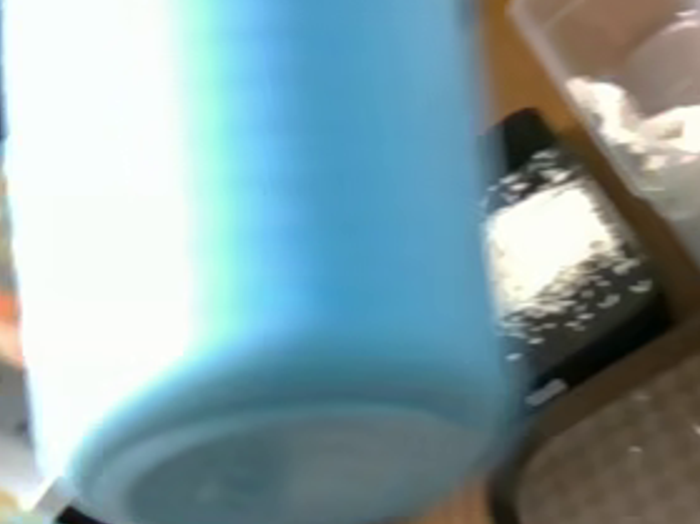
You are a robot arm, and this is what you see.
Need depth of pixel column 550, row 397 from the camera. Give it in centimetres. About 47.5 centimetres from the camera.
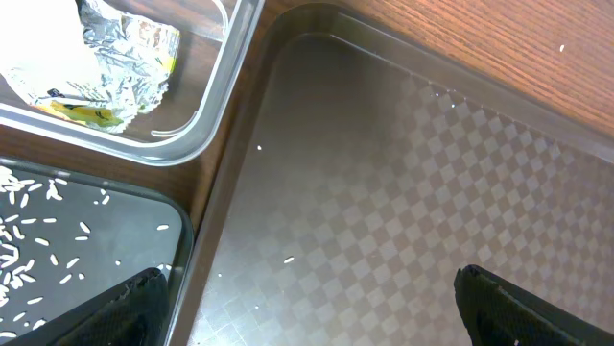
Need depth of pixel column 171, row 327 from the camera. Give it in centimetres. About 18.7 centimetres from the camera.
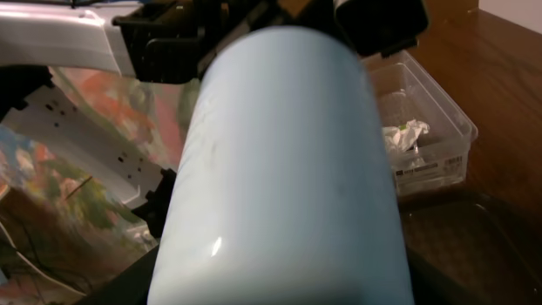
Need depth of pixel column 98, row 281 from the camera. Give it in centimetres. About 152.6 centimetres from the camera.
